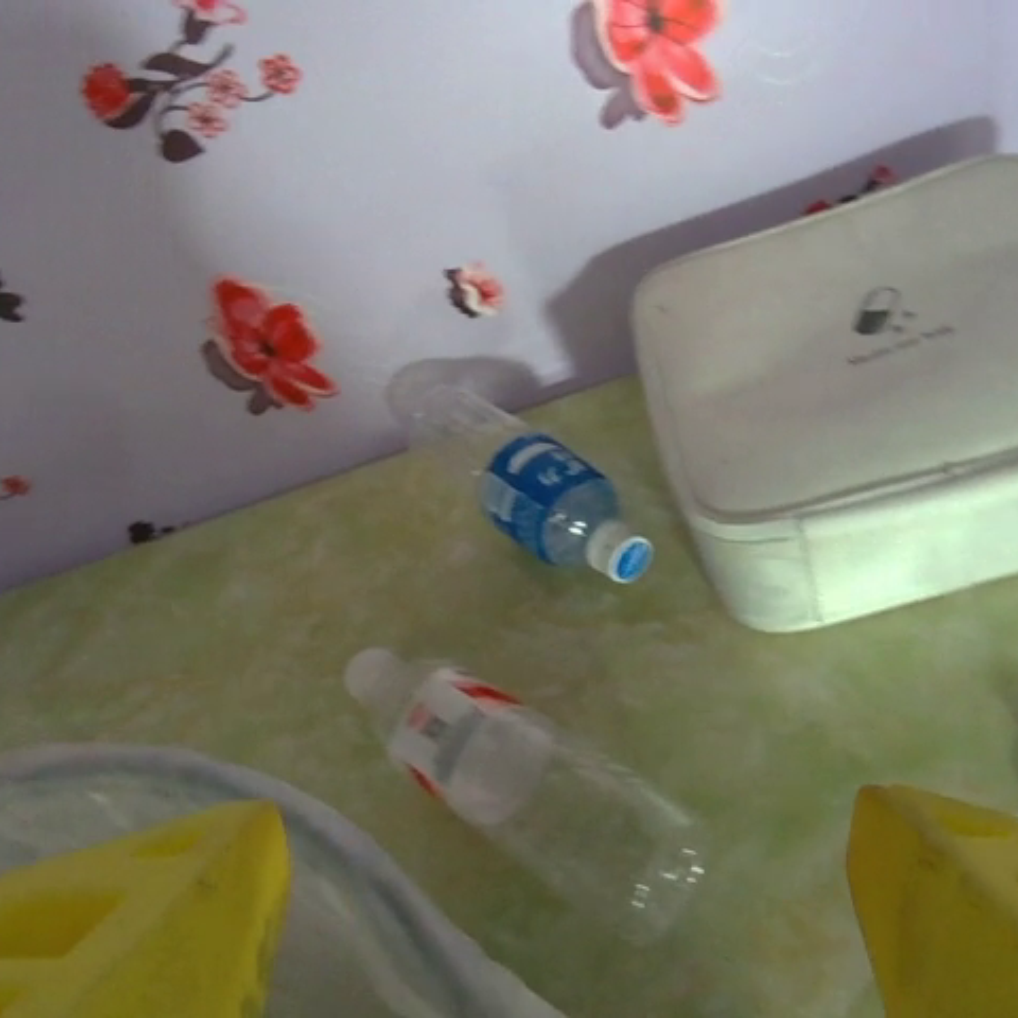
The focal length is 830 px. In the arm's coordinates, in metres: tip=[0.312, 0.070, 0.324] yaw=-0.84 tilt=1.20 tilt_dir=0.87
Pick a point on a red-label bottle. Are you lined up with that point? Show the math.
Red-label bottle: pixel (514, 775)
Where the gripper would land, going straight down: below the image
Offset right in the image ≈ -0.120 m
Offset up in the image ≈ 0.141 m
Image right, in the arm's axes = (cos(yaw), sin(yaw)) = (cos(-0.84), sin(-0.84)) = (0.667, -0.745)
Image up, in the arm's axes = (-sin(yaw), cos(yaw)) = (0.745, 0.667)
Move = offset right · image right + offset up · image up = -0.120 · (0.667, -0.745) + 0.141 · (0.745, 0.667) = (0.025, 0.183) m
New position = tip + move = (0.312, 0.070) + (0.025, 0.183) = (0.337, 0.253) m
Length of the move = √(0.025² + 0.183²) = 0.185 m
Lined up (within 0.02 m)? 0.185 ≥ 0.02, so no
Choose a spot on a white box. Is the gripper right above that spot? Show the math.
White box: pixel (927, 382)
Where the gripper would land, going straight down: below the image
Offset right in the image ≈ 0.114 m
Offset up in the image ≈ 0.275 m
Image right, in the arm's axes = (cos(yaw), sin(yaw)) = (cos(-0.84), sin(-0.84)) = (0.667, -0.745)
Image up, in the arm's axes = (-sin(yaw), cos(yaw)) = (0.745, 0.667)
Move = offset right · image right + offset up · image up = 0.114 · (0.667, -0.745) + 0.275 · (0.745, 0.667) = (0.281, 0.098) m
New position = tip + move = (0.312, 0.070) + (0.281, 0.098) = (0.593, 0.168) m
Length of the move = √(0.281² + 0.098²) = 0.298 m
Lined up (within 0.02 m)? 0.298 ≥ 0.02, so no
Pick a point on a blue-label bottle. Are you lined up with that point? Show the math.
Blue-label bottle: pixel (546, 499)
Where the gripper would land, going straight down: below the image
Offset right in the image ≈ -0.093 m
Offset up in the image ≈ 0.292 m
Image right, in the arm's axes = (cos(yaw), sin(yaw)) = (cos(-0.84), sin(-0.84)) = (0.667, -0.745)
Image up, in the arm's axes = (-sin(yaw), cos(yaw)) = (0.745, 0.667)
Move = offset right · image right + offset up · image up = -0.093 · (0.667, -0.745) + 0.292 · (0.745, 0.667) = (0.156, 0.264) m
New position = tip + move = (0.312, 0.070) + (0.156, 0.264) = (0.468, 0.334) m
Length of the move = √(0.156² + 0.264²) = 0.307 m
Lined up (within 0.02 m)? 0.307 ≥ 0.02, so no
